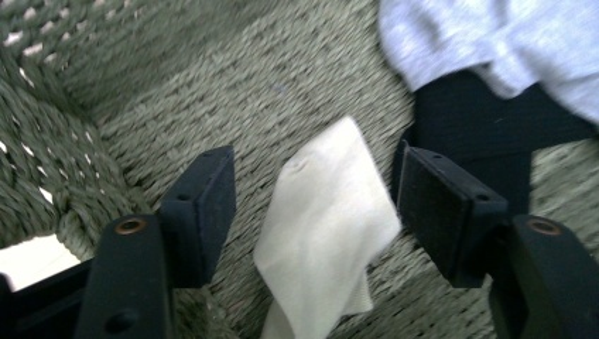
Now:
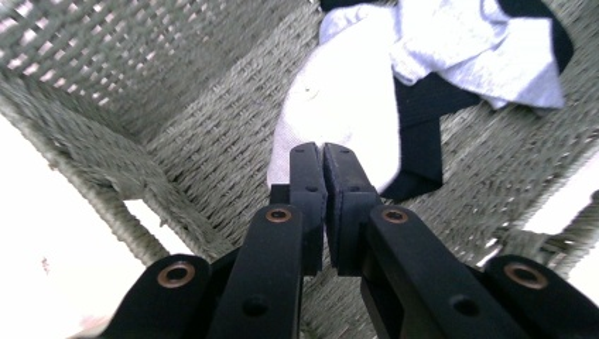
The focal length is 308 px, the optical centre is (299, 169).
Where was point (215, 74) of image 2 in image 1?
[218, 35]
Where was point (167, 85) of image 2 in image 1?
[144, 40]
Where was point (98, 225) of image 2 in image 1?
hidden
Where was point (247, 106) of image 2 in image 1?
[260, 91]
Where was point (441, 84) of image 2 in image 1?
[545, 102]
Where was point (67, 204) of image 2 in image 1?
out of view
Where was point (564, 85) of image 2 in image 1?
out of view
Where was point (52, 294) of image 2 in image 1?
out of view
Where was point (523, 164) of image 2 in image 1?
out of view
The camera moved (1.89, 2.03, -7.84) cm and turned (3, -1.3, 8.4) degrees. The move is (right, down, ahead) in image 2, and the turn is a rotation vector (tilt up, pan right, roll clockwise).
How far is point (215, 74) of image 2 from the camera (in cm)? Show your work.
Match in image 1: (218, 35)
Lens distortion: small
With the camera's turn undone = (218, 35) rotated by (-3, 1.3, -8.4) degrees = (210, 67)
Parallax in y = 67 - 74 = -7 px, too small to triangulate
Depth by eye ≈ 24.9 cm
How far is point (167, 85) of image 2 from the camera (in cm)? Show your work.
Match in image 1: (144, 40)
Lens distortion: small
With the camera's turn undone = (144, 40) rotated by (-3, 1.3, -8.4) degrees = (140, 82)
Parallax in x = 140 - 167 = -27 px
Pixels from centre = 140 - 299 = -159 px
Depth = (focal length × move right - pixels from centre × move ahead) / parallax = (308 × 1.89 - (-159) × (-7.84)) / (-27) = (582.12 - 1246.56) / (-27) = -664.44 / (-27) = 24.6 cm
